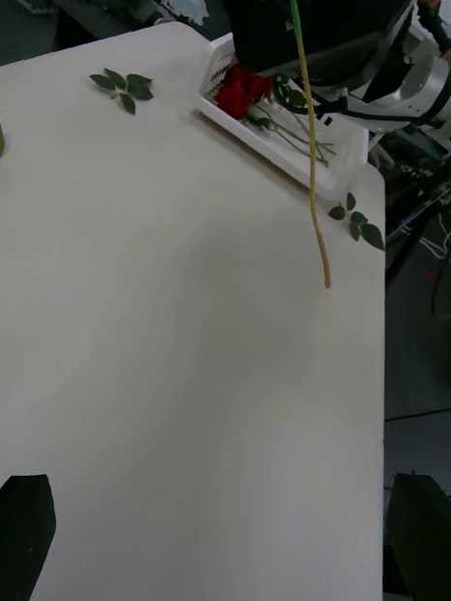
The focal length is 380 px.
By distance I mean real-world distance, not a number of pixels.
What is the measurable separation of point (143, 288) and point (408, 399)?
177.7 cm

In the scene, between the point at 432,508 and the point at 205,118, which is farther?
the point at 205,118

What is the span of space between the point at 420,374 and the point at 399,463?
59.6cm

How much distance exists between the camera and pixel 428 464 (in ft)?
5.430

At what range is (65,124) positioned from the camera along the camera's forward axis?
1.768 ft

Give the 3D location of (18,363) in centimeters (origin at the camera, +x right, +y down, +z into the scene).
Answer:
(-18.2, 5.6, 33.0)

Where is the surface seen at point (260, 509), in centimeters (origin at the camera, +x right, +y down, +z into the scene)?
(3.4, 20.1, 36.3)

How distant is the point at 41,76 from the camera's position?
57.7cm

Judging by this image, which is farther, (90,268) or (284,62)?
(90,268)

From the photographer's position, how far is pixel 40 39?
208.8 cm

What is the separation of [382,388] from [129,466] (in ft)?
1.268

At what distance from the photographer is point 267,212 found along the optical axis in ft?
2.214

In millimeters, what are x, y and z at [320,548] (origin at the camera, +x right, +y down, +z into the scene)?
(93, 245, 370)

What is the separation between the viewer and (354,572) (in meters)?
0.373

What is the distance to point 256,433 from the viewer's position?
0.408 m

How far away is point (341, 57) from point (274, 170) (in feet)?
1.650

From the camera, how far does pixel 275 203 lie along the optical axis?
0.707m

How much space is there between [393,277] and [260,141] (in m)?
0.915

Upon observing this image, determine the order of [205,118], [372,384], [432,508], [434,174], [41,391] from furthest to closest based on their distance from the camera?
[434,174]
[205,118]
[372,384]
[41,391]
[432,508]

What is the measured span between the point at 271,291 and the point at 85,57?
0.545m

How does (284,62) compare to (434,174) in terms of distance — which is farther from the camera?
(434,174)

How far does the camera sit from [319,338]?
0.549 m

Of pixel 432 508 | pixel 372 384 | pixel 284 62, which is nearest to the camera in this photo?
pixel 432 508
